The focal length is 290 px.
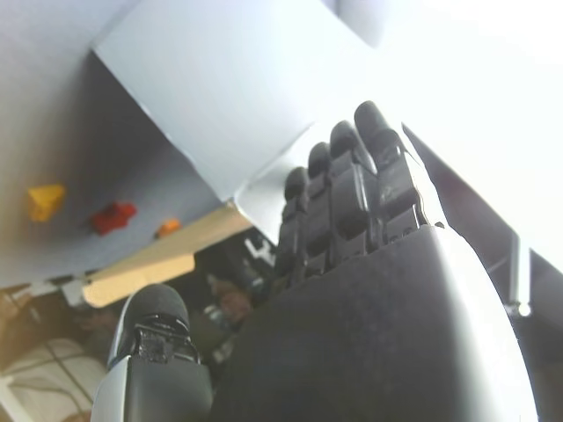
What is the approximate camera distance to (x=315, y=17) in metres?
0.196

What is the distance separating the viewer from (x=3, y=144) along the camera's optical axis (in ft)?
0.760

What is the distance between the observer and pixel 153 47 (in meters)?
0.212

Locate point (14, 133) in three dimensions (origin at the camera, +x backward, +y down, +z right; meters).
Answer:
(-0.231, -0.075, -0.235)

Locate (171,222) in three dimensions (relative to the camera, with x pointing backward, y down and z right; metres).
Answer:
(-0.604, -0.003, -0.271)

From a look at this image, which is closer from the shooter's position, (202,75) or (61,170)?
(202,75)

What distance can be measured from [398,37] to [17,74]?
0.393 metres

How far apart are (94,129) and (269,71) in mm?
205

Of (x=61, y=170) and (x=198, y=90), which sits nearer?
(x=198, y=90)

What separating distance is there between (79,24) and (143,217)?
0.350m

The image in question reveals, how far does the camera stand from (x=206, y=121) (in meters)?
0.203

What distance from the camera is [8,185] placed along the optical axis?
26.6cm

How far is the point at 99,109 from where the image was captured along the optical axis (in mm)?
272

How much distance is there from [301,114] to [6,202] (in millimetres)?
308

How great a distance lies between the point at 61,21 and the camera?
0.193 metres

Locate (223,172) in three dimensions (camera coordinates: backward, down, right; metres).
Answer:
(-0.200, -0.036, -0.054)

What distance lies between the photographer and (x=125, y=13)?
0.712 ft

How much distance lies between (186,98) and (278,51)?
0.236 feet

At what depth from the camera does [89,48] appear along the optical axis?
0.726 feet

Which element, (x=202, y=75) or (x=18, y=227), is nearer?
(x=202, y=75)

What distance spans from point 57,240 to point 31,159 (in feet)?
0.549
